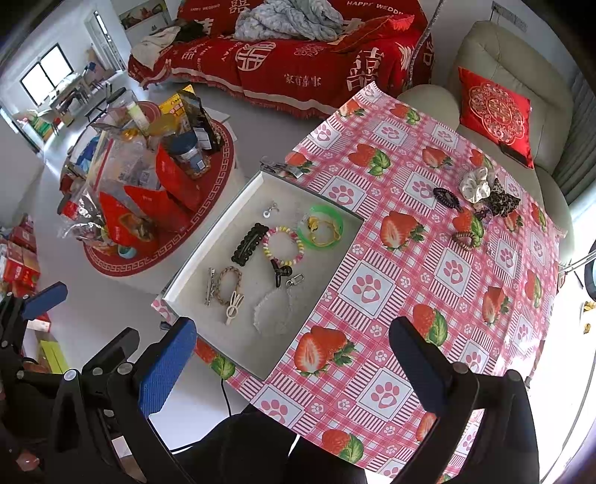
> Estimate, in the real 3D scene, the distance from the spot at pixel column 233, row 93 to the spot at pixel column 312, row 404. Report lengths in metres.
~1.693m
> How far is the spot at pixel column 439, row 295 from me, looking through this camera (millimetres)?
~328mm
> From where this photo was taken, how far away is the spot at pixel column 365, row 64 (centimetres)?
~67.4cm
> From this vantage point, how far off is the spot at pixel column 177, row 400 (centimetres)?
~80.1cm
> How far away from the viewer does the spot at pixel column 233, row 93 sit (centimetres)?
~125.0cm
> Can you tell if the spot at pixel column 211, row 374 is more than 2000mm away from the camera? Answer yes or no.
no
